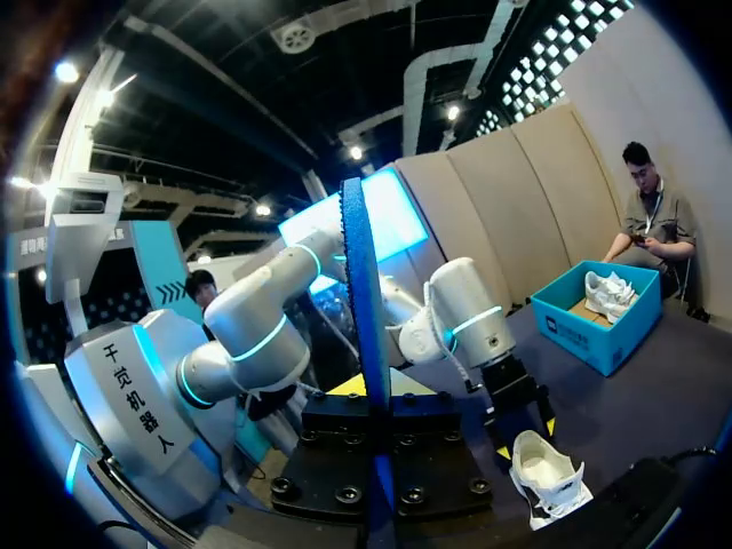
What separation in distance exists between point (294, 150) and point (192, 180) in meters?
2.002

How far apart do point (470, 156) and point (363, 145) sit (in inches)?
119.26

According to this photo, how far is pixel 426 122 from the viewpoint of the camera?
14.569ft

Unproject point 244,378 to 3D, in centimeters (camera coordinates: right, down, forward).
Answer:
(-22.2, 15.5, 31.8)

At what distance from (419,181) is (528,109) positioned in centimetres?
386.4

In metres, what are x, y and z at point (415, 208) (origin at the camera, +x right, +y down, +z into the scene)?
(0.265, -0.580, 1.851)

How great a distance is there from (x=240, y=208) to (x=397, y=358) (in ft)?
13.402

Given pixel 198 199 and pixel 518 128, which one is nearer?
pixel 518 128

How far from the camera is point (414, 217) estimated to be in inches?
72.56

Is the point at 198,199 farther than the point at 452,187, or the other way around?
the point at 198,199

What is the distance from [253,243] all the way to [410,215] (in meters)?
3.987

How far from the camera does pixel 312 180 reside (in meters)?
4.186

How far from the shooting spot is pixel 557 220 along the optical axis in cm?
200.7

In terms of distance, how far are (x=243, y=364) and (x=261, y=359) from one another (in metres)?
0.034

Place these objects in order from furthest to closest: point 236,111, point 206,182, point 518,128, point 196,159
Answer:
point 206,182
point 196,159
point 236,111
point 518,128

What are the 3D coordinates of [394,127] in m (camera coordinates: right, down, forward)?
(0.241, -3.242, 4.332)

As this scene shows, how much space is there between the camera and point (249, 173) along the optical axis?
385.3 centimetres

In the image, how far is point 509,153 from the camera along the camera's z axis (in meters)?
1.976

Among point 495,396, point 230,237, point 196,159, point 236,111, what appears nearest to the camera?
point 495,396

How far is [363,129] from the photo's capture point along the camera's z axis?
4.097m

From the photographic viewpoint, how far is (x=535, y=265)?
217.9 cm

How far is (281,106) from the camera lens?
2.894 meters

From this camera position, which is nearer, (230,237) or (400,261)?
(400,261)
